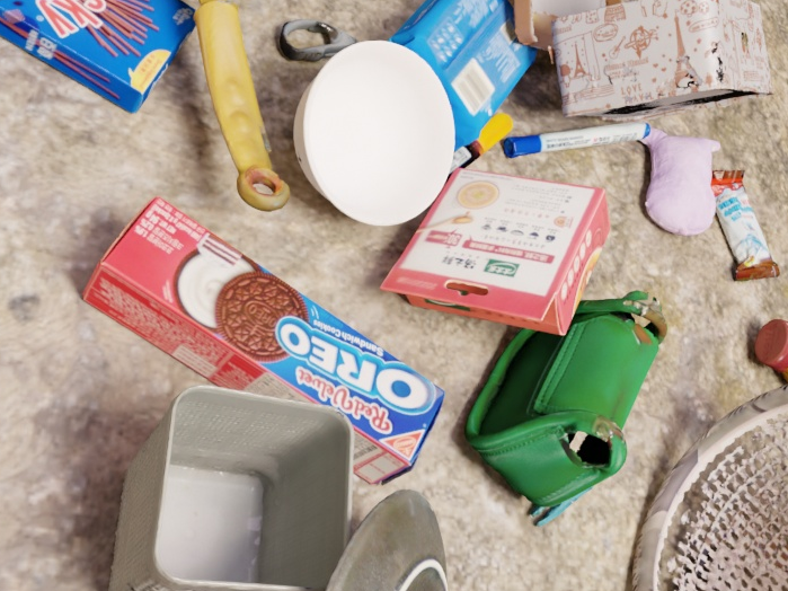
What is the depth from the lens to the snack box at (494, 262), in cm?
69.1
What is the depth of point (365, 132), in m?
0.653
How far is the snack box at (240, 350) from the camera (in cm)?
59.9
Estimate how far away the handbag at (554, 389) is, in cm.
66.6
